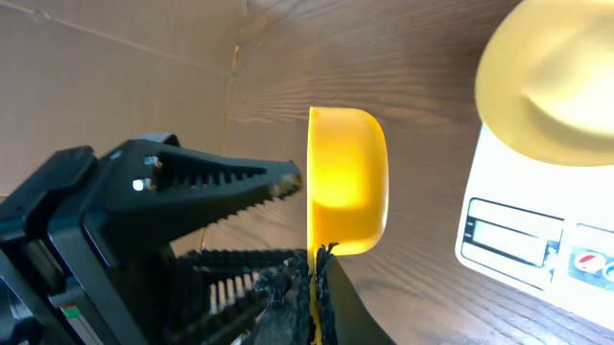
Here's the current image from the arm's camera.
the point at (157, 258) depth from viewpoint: 15.8 centimeters.
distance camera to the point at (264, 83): 69.6 centimeters.
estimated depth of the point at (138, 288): 12.4 centimeters.
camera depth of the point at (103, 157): 13.1 centimeters.
